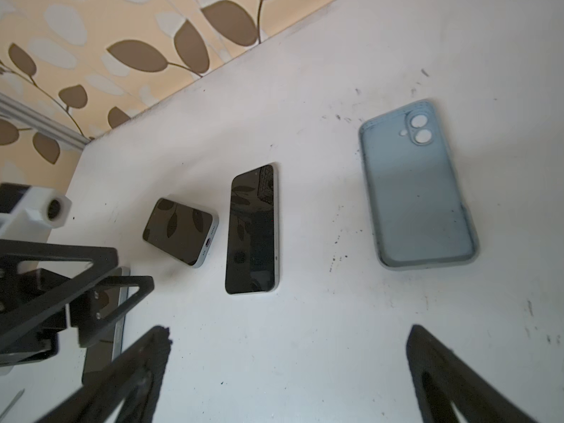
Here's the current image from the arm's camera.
From the gripper's fingertips, what is the position of the back phone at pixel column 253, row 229, in centimeters? Axes: x right, y down, z forward. (-3.9, -2.1, 19.6)
